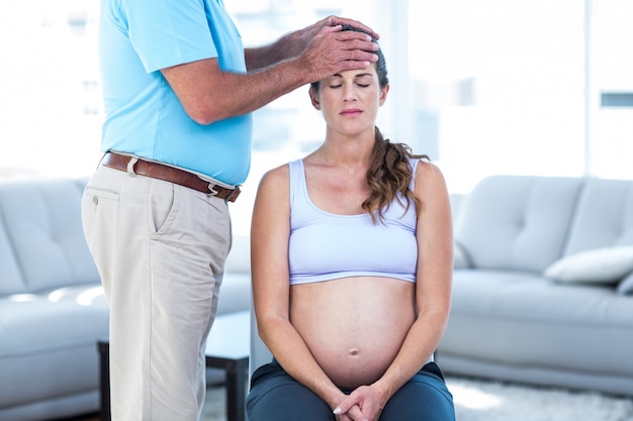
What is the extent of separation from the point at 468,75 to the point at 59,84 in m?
2.52

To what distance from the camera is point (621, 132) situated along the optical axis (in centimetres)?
535

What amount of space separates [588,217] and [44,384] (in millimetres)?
2443

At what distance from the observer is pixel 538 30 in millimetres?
5512

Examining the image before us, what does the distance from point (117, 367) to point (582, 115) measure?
3.83 m

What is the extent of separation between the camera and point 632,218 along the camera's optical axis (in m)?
4.43

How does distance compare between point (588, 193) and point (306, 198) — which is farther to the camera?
point (588, 193)

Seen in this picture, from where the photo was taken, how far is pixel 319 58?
2191 millimetres

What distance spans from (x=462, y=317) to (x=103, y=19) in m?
2.47

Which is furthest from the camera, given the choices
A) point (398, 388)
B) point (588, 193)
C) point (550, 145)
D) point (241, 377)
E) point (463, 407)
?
point (550, 145)

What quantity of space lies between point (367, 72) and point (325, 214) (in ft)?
1.14

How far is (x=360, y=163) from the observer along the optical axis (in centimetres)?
240

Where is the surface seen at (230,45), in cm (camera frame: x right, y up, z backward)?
(-19, 36, -222)

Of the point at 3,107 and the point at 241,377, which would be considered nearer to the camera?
the point at 241,377

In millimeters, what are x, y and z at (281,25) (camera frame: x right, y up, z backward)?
(-207, 1099, -6055)

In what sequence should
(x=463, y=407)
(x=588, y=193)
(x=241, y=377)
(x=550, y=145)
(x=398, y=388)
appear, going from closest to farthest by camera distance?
(x=398, y=388) < (x=241, y=377) < (x=463, y=407) < (x=588, y=193) < (x=550, y=145)

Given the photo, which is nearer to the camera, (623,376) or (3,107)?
(623,376)

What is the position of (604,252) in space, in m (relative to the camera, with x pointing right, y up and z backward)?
(1.18, -0.17, -4.18)

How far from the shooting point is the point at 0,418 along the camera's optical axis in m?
3.54

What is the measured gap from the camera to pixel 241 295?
4.36 m

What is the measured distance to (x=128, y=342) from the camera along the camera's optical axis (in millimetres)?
2172

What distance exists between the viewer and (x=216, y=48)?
2.20 m

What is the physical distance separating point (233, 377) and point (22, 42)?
13.0ft
